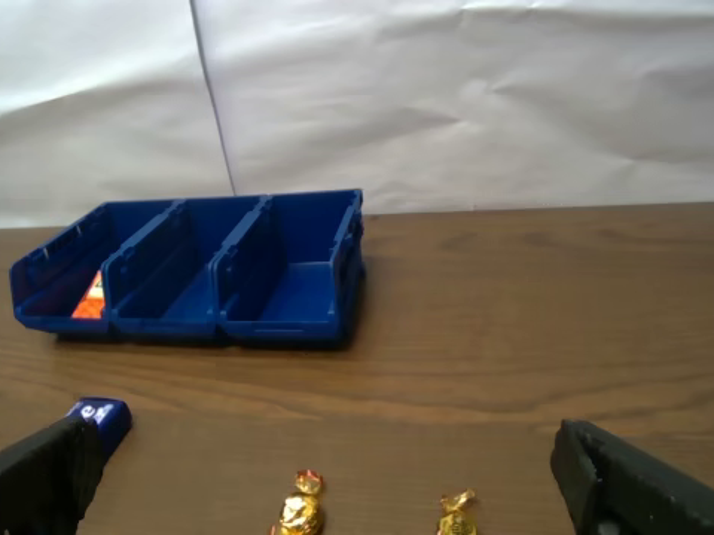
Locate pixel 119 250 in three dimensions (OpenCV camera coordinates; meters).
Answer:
(-0.205, -0.015, 0.410)

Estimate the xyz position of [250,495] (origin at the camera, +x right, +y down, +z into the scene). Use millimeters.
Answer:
(-63, 135, 282)

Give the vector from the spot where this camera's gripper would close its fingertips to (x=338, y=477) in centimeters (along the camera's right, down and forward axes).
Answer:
(-0.7, 9.4, 18.8)

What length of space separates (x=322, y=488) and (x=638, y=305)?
0.965 ft

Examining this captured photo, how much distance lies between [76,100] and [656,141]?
0.677 meters

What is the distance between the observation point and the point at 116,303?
15.76 inches

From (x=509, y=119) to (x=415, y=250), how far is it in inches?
6.84

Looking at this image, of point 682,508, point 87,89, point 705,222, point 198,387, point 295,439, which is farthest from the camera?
point 87,89

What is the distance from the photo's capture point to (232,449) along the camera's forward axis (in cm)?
31.3

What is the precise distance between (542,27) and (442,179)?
0.179 meters

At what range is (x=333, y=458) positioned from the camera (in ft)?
0.986

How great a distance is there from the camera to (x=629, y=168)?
544 mm

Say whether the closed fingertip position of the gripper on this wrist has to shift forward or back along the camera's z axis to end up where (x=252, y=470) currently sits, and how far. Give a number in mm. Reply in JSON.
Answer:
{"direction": "forward", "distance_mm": 199}

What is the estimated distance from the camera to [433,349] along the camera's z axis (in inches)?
15.01

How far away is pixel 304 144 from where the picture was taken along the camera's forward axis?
57.9 centimetres

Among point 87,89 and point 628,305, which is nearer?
point 628,305

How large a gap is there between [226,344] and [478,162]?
1.127 ft

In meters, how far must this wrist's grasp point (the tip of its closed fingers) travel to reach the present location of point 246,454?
0.238

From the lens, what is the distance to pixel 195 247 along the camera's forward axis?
1.706ft

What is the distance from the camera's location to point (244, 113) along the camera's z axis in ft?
1.872

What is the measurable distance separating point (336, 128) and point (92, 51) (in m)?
0.307

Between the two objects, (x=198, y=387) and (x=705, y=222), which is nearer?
(x=198, y=387)

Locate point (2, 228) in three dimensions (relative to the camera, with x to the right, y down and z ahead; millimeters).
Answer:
(-553, -61, 727)

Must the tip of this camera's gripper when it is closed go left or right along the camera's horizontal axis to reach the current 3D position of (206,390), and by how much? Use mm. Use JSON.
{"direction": "left", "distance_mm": 111}

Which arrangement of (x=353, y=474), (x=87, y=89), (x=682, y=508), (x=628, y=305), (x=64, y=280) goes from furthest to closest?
(x=87, y=89)
(x=64, y=280)
(x=628, y=305)
(x=353, y=474)
(x=682, y=508)

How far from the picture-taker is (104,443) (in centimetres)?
31.3
